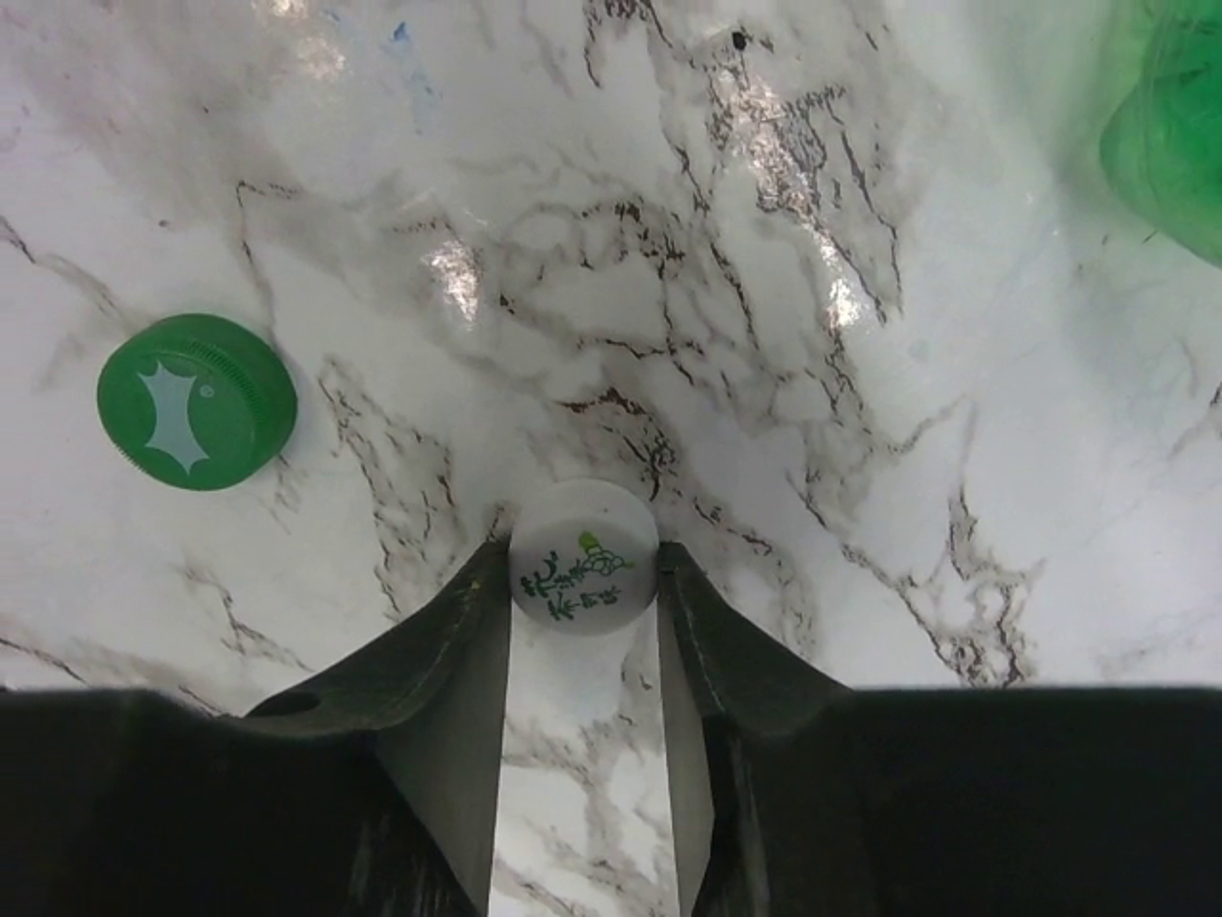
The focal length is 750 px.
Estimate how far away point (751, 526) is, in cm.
15.0
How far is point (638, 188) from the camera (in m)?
0.121
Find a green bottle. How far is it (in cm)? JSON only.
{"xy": [1159, 148], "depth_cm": 10.3}
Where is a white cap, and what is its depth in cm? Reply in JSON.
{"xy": [583, 545], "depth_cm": 13.7}
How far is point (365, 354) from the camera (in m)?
0.134
